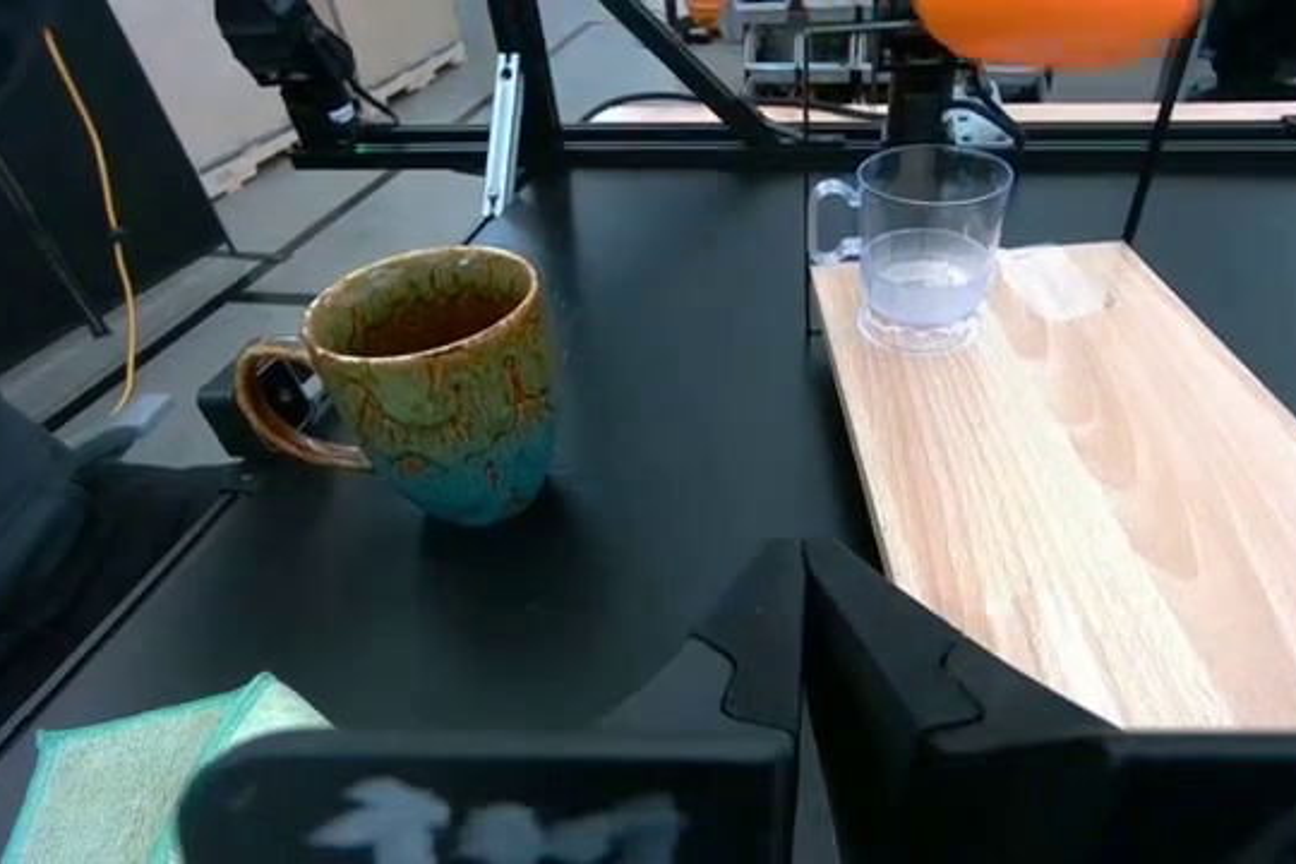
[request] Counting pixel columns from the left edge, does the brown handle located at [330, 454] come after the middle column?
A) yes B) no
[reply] B
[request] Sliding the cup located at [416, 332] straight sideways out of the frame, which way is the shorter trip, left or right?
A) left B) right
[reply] A
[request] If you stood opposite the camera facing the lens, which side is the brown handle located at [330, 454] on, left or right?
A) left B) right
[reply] B
